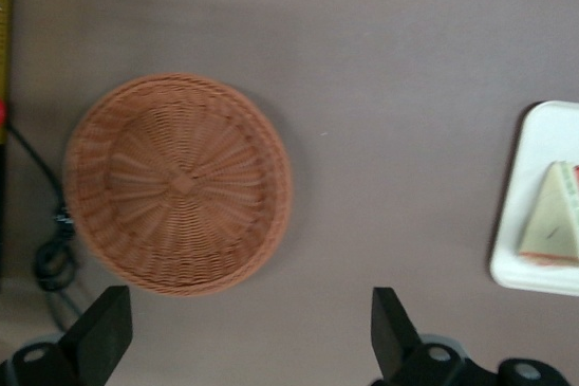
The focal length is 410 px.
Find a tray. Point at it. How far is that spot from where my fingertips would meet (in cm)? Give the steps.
Where the fingertips would meet: at (254, 293), depth ≈ 16.3 cm
Tray: at (568, 135), depth ≈ 55.1 cm
Ahead = object depth - fingertip depth = 55.1 - 16.3 = 38.8 cm
Right of the fingertips ≈ 39.7 cm
Down from the fingertips ≈ -8.8 cm
Total distance = sqrt(ahead^2 + right^2 + down^2) = sqrt(38.8^2 + 39.7^2 + (-8.8)^2) = 56.2 cm
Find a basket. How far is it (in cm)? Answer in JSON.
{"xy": [176, 184], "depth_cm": 56.3}
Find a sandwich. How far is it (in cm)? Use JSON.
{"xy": [562, 231], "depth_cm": 51.7}
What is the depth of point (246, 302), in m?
0.609
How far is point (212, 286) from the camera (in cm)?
54.6
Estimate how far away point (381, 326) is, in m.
0.130
